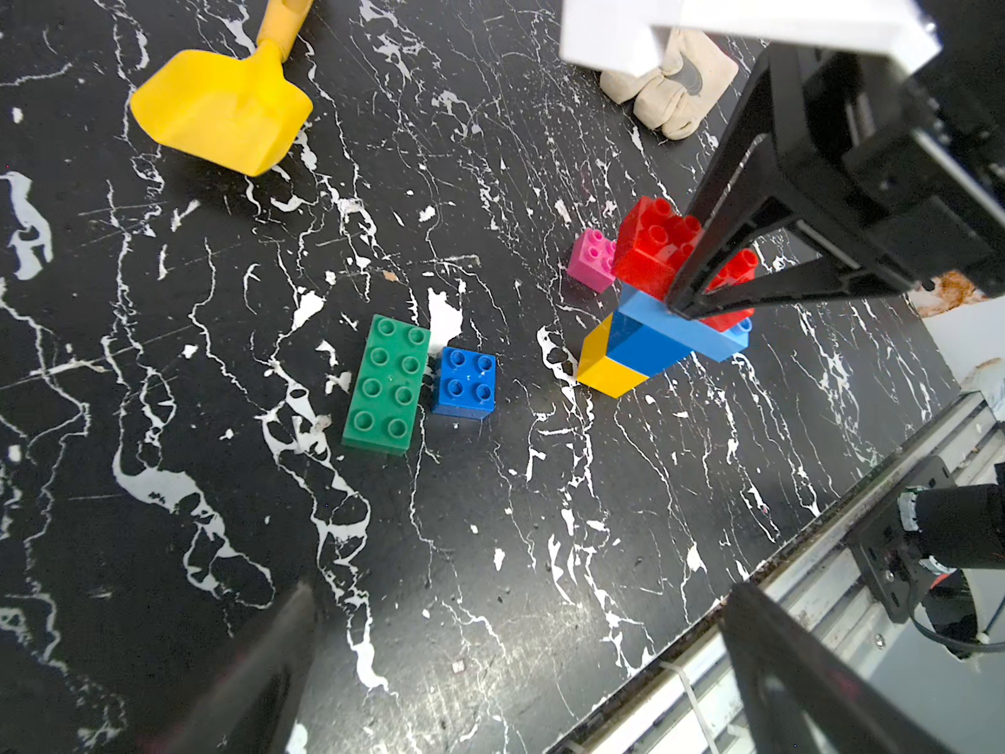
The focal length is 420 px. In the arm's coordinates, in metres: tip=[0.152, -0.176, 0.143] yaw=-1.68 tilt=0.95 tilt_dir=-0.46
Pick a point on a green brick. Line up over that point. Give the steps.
Green brick: pixel (380, 425)
Going straight down, the gripper lands at: (404, 581)
Error right in the picture ~ -0.022 m
Error up in the picture ~ 0.065 m
Picture right, in the arm's axes = (cos(yaw), sin(yaw)) = (cos(-1.68), sin(-1.68)) = (-0.109, -0.994)
Picture up, in the arm's axes = (-sin(yaw), cos(yaw)) = (0.994, -0.109)
Move = error right * picture right + error up * picture up = -0.022 * (-0.109, -0.994) + 0.065 * (0.994, -0.109) = (0.067, 0.015) m
Target = tip + move = (0.152, -0.176) + (0.067, 0.015) = (0.219, -0.161) m
Distance to move = sqrt(0.067**2 + 0.015**2) = 0.069 m
Already lined up (within 0.02 m)? 0.069 >= 0.02, so no
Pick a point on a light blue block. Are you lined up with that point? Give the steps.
Light blue block: pixel (715, 344)
Going straight down, the gripper lands at: (404, 581)
Error right in the picture ~ 0.119 m
Error up in the picture ~ 0.100 m
Picture right, in the arm's axes = (cos(yaw), sin(yaw)) = (cos(-1.68), sin(-1.68)) = (-0.109, -0.994)
Picture up, in the arm's axes = (-sin(yaw), cos(yaw)) = (0.994, -0.109)
Move = error right * picture right + error up * picture up = 0.119 * (-0.109, -0.994) + 0.100 * (0.994, -0.109) = (0.086, -0.129) m
Target = tip + move = (0.152, -0.176) + (0.086, -0.129) = (0.238, -0.305) m
Distance to move = sqrt(0.086**2 + (-0.129)**2) = 0.155 m
Lined up (within 0.02 m)? 0.155 >= 0.02, so no
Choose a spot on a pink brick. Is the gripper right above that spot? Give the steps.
Pink brick: pixel (589, 268)
Going straight down, the gripper lands at: (404, 581)
Error right in the picture ~ 0.105 m
Error up in the picture ~ 0.189 m
Picture right, in the arm's axes = (cos(yaw), sin(yaw)) = (cos(-1.68), sin(-1.68)) = (-0.109, -0.994)
Picture up, in the arm's axes = (-sin(yaw), cos(yaw)) = (0.994, -0.109)
Move = error right * picture right + error up * picture up = 0.105 * (-0.109, -0.994) + 0.189 * (0.994, -0.109) = (0.176, -0.125) m
Target = tip + move = (0.152, -0.176) + (0.176, -0.125) = (0.328, -0.301) m
Distance to move = sqrt(0.176**2 + (-0.125)**2) = 0.216 m
Lined up (within 0.02 m)? 0.216 >= 0.02, so no
